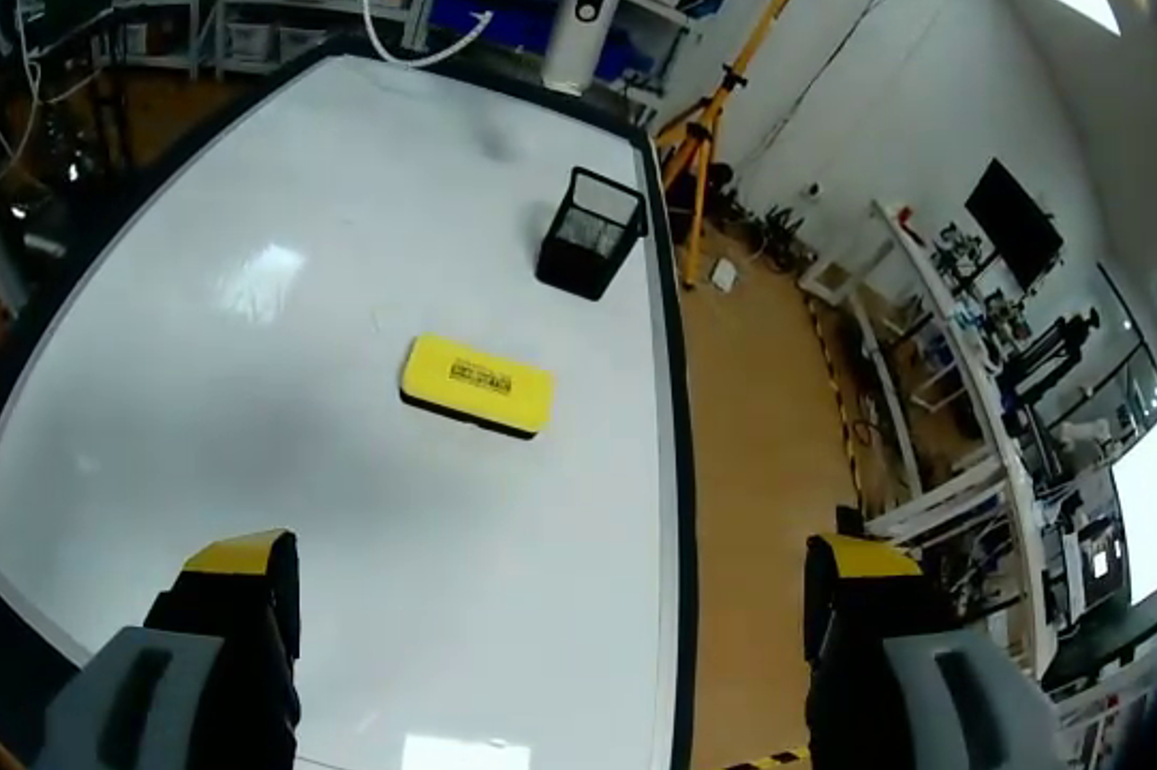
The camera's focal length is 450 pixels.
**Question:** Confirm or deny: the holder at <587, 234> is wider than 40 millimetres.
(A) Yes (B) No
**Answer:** A

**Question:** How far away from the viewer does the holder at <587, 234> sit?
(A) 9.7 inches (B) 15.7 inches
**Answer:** B

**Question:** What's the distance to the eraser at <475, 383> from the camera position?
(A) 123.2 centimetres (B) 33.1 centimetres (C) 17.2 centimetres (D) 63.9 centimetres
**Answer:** B

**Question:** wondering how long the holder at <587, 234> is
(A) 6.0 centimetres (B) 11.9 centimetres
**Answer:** B

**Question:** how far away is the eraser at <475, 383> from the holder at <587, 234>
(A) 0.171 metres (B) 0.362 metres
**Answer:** A

